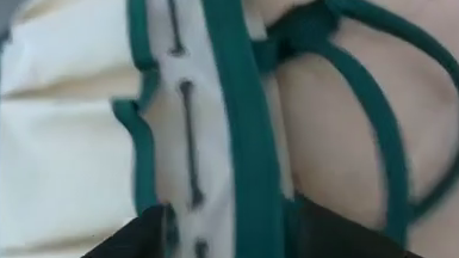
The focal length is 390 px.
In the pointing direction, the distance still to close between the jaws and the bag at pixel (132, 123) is 5.8 centimeters.
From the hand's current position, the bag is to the left.
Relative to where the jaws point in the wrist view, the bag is 1.1 centimeters up.
